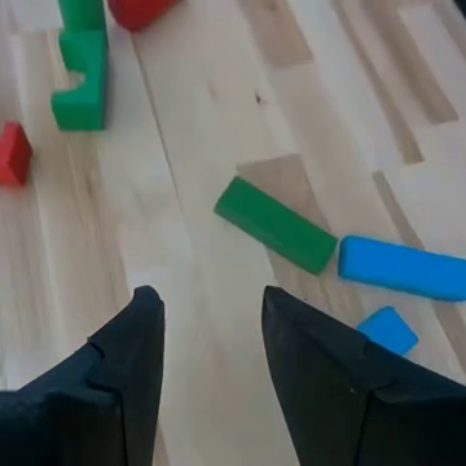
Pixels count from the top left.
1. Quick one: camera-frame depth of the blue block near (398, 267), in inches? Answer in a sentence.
The depth of the blue block near (398, 267) is 9.7 in.
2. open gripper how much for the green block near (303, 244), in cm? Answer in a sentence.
The estimated width of the green block near (303, 244) is 2.5 cm.
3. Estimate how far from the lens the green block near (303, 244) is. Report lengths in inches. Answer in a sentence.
The z-distance from the camera to the green block near (303, 244) is 9.8 in.
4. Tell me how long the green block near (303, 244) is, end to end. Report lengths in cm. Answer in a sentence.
The span of the green block near (303, 244) along its longest direction is 7.4 cm.
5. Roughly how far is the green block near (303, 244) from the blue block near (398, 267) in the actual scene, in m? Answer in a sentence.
From the green block near (303, 244) to the blue block near (398, 267) it is 0.057 m.
